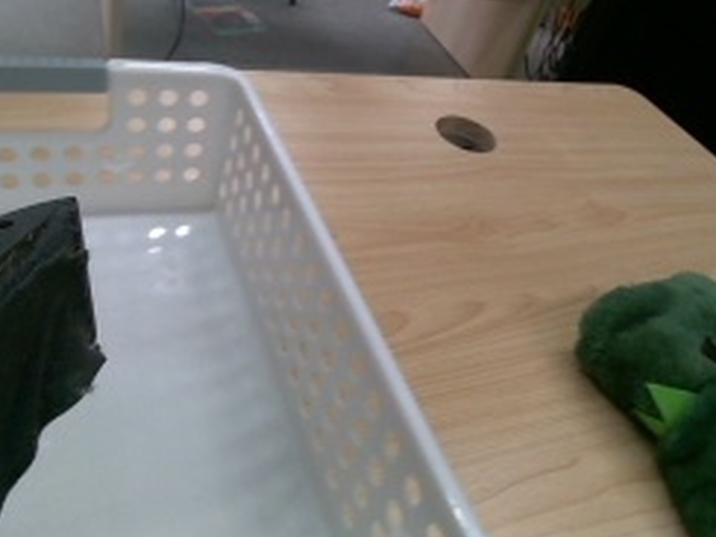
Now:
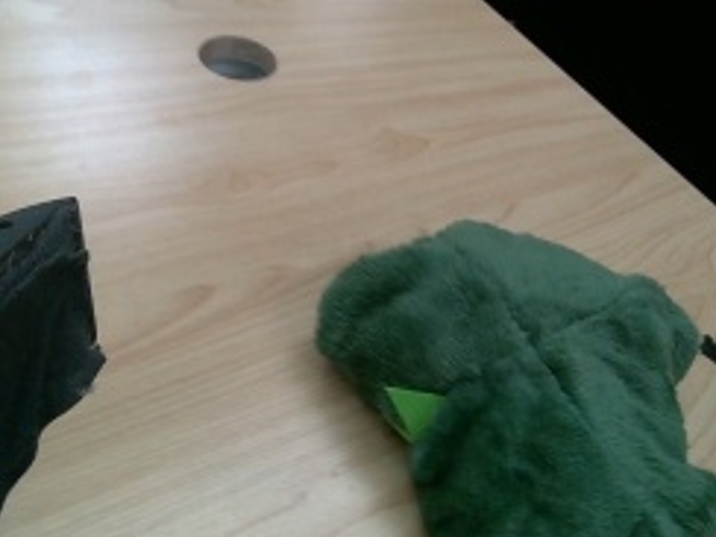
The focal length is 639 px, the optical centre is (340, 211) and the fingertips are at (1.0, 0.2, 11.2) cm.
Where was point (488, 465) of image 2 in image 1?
out of view
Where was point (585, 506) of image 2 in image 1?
out of view
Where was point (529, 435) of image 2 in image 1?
out of view
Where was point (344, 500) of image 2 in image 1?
[605, 469]
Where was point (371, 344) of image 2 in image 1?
[631, 352]
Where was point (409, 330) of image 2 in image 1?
[664, 342]
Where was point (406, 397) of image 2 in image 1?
[664, 392]
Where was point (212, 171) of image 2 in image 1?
[465, 219]
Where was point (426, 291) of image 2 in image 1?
[675, 316]
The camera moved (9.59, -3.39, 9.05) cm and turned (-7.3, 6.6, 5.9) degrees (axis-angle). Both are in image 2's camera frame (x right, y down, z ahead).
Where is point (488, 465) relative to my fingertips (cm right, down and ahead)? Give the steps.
In image 1: out of view, so can't triangulate
Depth ≈ 20.4 cm
Right of the camera = (x − centre x) × depth ÷ focal length = (488 − 340) × 20.4 ÷ 639 = 4.7 cm
Down from the camera = (y − centre y) × depth ÷ focal length = (465 − 211) × 20.4 ÷ 639 = 8.1 cm
Offset = (right, down, depth) − fingertips = (4.7, 8.1, 20.4) − (1.0, 0.2, 11.2) = (3.7, 7.9, 9.2) cm
Between the fingers? no
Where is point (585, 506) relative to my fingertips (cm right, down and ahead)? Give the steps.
In image 1: out of view, so can't triangulate
Depth ≈ 19.2 cm
Right of the camera = (x − centre x) × depth ÷ focal length = (585 − 340) × 19.2 ÷ 639 = 7.4 cm
Down from the camera = (y − centre y) × depth ÷ focal length = (506 − 211) × 19.2 ÷ 639 = 8.9 cm
Offset = (right, down, depth) − fingertips = (7.4, 8.9, 19.2) − (1.0, 0.2, 11.2) = (6.4, 8.7, 8.0) cm
Between the fingers? no
